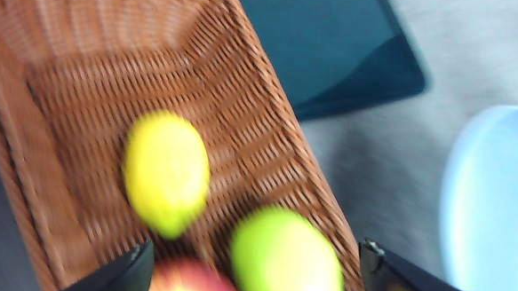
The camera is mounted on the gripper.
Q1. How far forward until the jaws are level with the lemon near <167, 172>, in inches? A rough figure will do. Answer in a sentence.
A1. Along the tool axis, the lemon near <167, 172> sits beyond the tool tip by 5 in.

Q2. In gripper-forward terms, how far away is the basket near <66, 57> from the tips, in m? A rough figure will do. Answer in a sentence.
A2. The along-axis distance from the fingertips to the basket near <66, 57> works out to 0.21 m.

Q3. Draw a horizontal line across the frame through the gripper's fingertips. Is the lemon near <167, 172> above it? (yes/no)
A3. Yes.

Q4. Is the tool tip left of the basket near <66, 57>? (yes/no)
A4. no

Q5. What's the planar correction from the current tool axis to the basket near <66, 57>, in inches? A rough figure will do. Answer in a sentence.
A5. To center the basket near <66, 57> on the tool axis, the gripper moves 6 in to the left and 2 in up.

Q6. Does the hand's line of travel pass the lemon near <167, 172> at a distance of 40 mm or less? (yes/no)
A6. no

